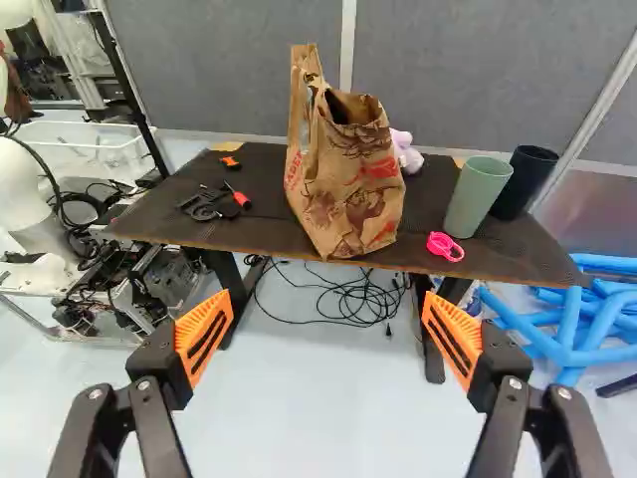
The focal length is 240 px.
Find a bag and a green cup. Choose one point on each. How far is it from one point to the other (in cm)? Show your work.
Bag: at (343, 184), depth ≈ 47.3 cm
Green cup: at (485, 174), depth ≈ 45.3 cm
Difference across the image ≈ 27.0 cm
Depth difference = 47.3 − 45.3 = 2.0 cm
Straight-line distance = √(difference across the image² + depth difference²) = √(27.0² + 2.0²) = 27.1 cm
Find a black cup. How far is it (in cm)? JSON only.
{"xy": [531, 161], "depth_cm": 52.4}
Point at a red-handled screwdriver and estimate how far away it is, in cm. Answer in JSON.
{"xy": [242, 199], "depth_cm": 63.6}
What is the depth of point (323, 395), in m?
0.896
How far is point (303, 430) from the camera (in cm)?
81.6
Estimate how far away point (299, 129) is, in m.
0.560
